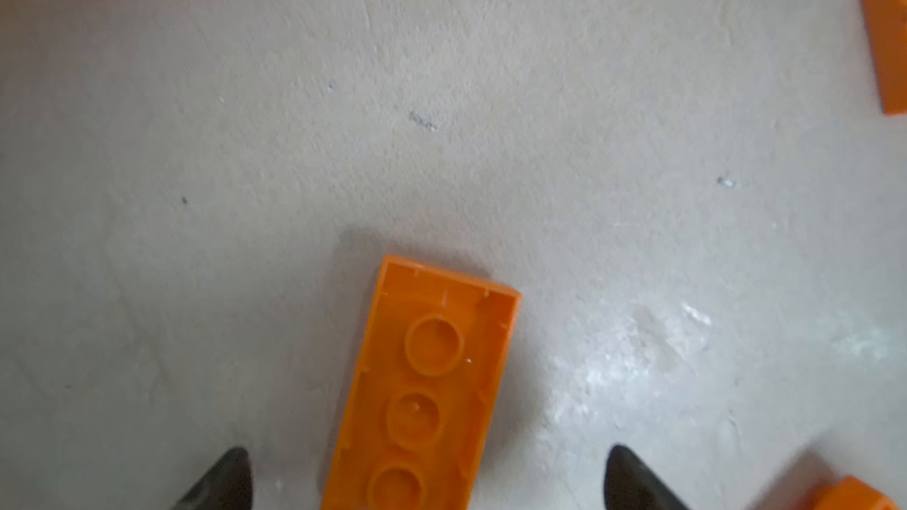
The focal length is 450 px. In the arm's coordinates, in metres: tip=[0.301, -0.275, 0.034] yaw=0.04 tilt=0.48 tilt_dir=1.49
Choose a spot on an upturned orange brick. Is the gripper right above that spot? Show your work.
Upturned orange brick: at (416, 419)
Spot straight below the gripper: (420, 448)
Gap right in the image ≈ -0.001 m
Gap up in the image ≈ 0.006 m
Image right, in the arm's axes = (cos(yaw), sin(yaw)) = (cos(0.04), sin(0.04)) = (0.999, 0.040)
Image up, in the arm's axes = (-sin(yaw), cos(yaw)) = (-0.040, 0.999)
Move = gap right * image right + gap up * image up = -0.001 * (0.999, 0.040) + 0.006 * (-0.040, 0.999) = (-0.001, 0.006) m
New position = tip + move = (0.301, -0.275) + (-0.001, 0.006) = (0.300, -0.269) m
Length of the move = sqrt((-0.001)^2 + 0.006^2) = 0.006 m
Lined up (within 0.02 m)? 0.006 < 0.02, so yes
